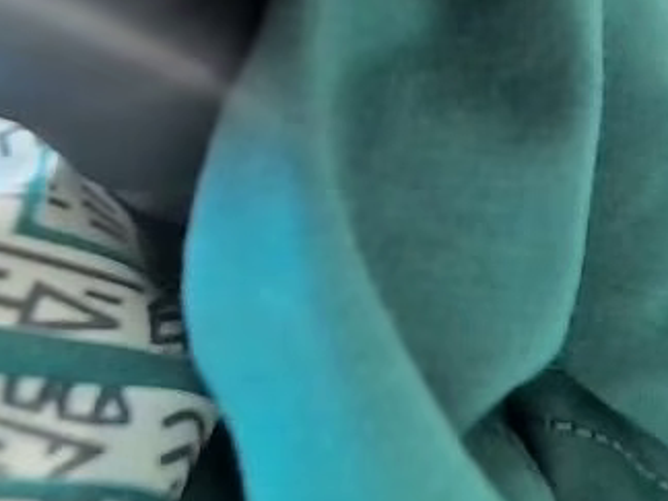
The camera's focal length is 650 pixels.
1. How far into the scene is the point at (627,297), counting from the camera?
Approx. 7.0 centimeters.
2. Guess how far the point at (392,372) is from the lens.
Approx. 5.9 centimeters.
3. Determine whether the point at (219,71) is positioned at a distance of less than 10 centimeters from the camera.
Yes.
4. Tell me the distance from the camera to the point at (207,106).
Approx. 7.0 centimeters.
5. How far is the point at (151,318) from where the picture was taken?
Approx. 6.9 centimeters.
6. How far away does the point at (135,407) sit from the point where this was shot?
Approx. 6.6 centimeters.
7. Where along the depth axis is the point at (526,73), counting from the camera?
Approx. 6.4 centimeters.
